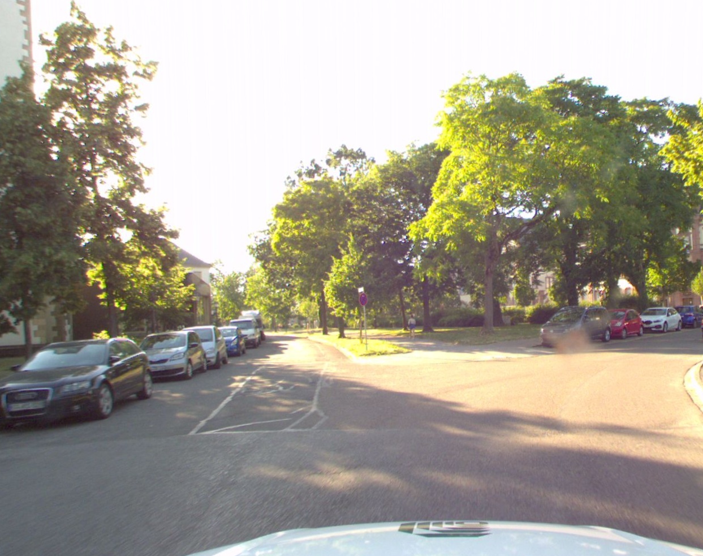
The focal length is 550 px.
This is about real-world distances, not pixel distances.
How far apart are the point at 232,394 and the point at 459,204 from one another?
15.9 meters

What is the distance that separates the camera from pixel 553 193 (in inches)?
937

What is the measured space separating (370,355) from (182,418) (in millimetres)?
14764

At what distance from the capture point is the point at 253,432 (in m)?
7.70

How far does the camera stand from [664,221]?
42434 mm

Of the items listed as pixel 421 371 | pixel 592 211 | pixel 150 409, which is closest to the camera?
pixel 150 409

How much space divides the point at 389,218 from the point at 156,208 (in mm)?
25220

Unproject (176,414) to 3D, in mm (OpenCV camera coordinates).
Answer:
(-2965, 2371, 10070)

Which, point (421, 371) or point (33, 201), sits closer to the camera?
point (421, 371)

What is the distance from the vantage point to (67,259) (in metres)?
18.3

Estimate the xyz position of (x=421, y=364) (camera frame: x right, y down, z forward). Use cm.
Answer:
(237, 282, 1780)

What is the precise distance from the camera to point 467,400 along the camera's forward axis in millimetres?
9137

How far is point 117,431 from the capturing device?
29.2ft

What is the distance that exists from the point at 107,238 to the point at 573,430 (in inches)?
930

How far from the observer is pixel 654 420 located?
21.9ft

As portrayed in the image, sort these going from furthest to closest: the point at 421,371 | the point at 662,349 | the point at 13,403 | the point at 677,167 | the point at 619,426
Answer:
1. the point at 662,349
2. the point at 421,371
3. the point at 13,403
4. the point at 677,167
5. the point at 619,426

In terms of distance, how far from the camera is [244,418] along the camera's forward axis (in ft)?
29.4

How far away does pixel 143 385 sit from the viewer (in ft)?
42.5

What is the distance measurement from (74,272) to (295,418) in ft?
45.8

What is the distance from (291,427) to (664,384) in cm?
713

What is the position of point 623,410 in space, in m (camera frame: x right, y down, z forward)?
(4.04, 1.92, 7.49)

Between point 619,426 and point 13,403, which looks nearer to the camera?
point 619,426
